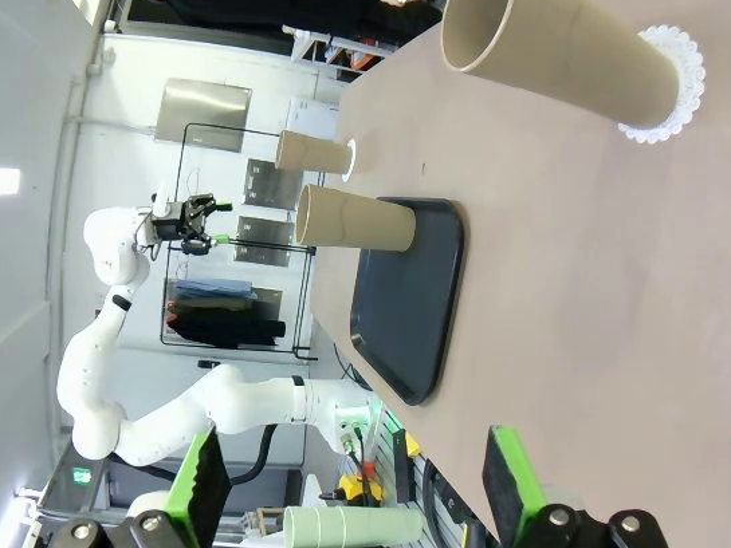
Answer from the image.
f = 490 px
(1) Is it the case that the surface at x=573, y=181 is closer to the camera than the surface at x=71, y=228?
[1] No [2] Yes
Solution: [2] Yes
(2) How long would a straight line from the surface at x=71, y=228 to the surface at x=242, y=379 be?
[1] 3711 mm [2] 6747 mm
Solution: [1] 3711 mm
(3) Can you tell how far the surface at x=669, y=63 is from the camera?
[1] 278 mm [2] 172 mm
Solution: [1] 278 mm
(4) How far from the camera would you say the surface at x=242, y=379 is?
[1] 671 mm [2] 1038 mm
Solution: [2] 1038 mm
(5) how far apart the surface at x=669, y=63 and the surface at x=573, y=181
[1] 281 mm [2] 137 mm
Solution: [2] 137 mm
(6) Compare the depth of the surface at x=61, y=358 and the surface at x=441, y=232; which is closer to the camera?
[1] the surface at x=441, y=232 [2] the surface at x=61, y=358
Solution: [1] the surface at x=441, y=232
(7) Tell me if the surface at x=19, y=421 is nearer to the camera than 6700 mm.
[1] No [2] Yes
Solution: [2] Yes
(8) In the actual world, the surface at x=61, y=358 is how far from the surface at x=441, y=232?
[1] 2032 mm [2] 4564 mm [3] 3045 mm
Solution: [2] 4564 mm
